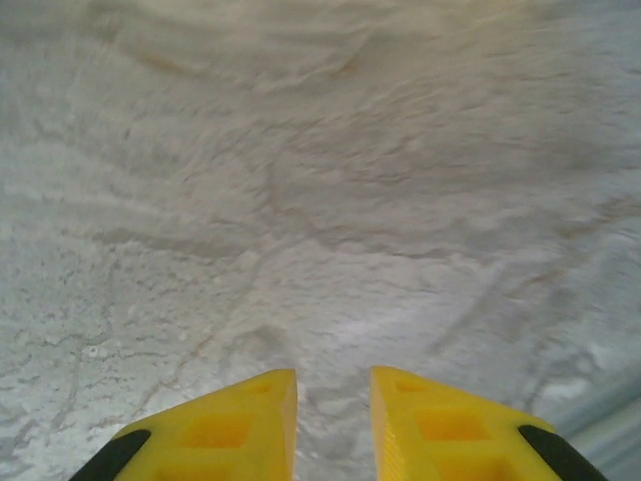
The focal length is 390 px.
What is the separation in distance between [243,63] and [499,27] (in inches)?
4.31

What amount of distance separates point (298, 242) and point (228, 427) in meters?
0.08

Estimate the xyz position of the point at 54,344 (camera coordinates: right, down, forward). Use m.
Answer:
(-0.084, 0.032, 0.120)

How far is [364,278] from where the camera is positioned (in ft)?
0.50

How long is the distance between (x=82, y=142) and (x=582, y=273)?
8.47 inches

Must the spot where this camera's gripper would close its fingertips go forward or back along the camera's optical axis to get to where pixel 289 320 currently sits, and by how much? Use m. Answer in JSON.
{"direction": "forward", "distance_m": 0.051}

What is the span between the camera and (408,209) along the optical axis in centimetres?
15.6

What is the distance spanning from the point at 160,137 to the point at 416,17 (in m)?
0.11

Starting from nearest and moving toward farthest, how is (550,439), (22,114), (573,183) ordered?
(550,439), (22,114), (573,183)

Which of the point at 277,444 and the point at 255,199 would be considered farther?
the point at 255,199

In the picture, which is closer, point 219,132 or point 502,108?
point 219,132

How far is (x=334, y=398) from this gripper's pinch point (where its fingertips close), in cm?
6.4

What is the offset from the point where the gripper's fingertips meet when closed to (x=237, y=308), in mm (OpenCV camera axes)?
(-32, -12, 45)

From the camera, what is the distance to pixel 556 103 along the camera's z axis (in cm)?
17.6

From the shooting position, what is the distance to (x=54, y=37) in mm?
114

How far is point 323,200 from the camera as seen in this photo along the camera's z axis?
144 mm

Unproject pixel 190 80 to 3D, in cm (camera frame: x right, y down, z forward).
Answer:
(-4.4, -5.2, 12.7)

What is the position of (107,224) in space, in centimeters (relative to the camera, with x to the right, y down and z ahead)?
(-6.8, -0.5, 12.3)

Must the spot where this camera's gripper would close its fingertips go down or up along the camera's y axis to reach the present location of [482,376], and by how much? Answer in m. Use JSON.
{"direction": "down", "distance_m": 0.025}

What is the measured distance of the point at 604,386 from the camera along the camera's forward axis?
0.20 m

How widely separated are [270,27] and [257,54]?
1.1 centimetres

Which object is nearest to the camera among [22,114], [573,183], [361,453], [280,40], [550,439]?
[550,439]

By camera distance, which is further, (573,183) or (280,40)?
(573,183)

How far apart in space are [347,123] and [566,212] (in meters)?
0.12

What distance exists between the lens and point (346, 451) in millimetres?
155

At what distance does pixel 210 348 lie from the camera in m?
0.14

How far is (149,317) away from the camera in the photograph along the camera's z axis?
12.9cm
